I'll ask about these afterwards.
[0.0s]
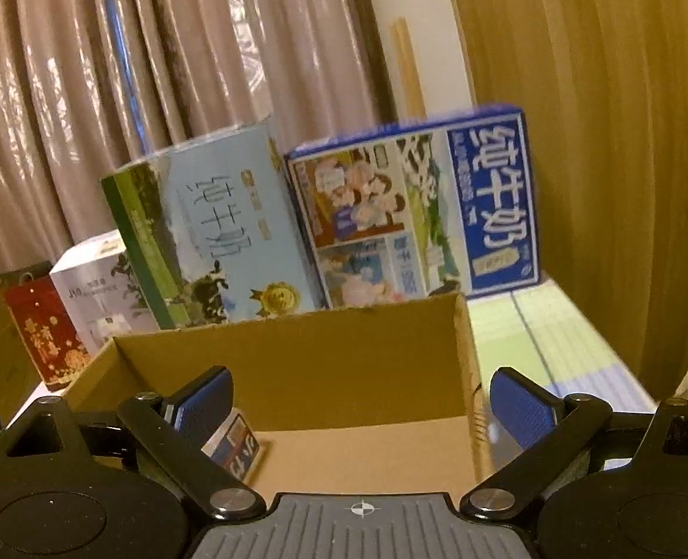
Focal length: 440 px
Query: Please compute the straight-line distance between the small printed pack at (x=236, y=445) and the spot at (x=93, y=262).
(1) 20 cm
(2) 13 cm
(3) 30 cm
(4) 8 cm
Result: 3
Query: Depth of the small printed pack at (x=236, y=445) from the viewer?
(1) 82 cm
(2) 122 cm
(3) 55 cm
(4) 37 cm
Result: 4
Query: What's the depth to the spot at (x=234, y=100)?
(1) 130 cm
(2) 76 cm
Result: 1
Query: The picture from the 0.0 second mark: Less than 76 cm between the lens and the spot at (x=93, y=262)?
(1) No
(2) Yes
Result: 2
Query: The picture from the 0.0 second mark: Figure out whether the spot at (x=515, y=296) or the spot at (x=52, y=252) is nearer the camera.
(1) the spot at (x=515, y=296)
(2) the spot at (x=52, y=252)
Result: 1
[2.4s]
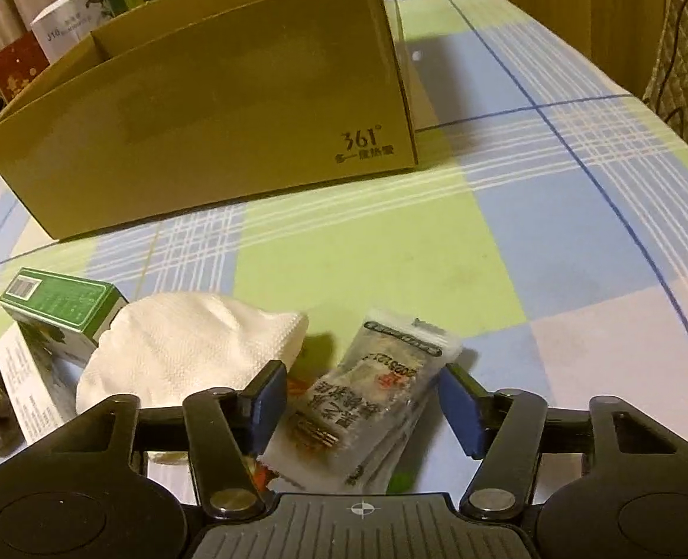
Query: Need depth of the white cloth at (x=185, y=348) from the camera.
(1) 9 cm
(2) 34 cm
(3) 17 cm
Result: 3
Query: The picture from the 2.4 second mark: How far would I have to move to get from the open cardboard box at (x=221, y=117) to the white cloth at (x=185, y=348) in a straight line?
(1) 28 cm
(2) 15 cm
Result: 2
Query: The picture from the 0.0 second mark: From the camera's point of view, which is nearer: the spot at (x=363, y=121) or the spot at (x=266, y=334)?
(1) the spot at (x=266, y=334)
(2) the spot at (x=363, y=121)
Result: 1
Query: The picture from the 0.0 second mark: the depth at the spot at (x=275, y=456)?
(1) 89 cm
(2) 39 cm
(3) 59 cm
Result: 2
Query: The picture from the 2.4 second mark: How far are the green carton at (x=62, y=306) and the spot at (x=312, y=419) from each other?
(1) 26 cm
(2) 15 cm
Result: 2
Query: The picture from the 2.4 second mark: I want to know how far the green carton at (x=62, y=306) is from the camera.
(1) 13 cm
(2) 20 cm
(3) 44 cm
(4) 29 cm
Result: 2
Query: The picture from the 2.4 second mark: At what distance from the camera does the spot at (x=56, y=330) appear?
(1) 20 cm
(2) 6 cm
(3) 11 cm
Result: 1
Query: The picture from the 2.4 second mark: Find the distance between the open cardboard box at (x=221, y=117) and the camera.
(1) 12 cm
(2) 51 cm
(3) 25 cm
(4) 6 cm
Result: 3
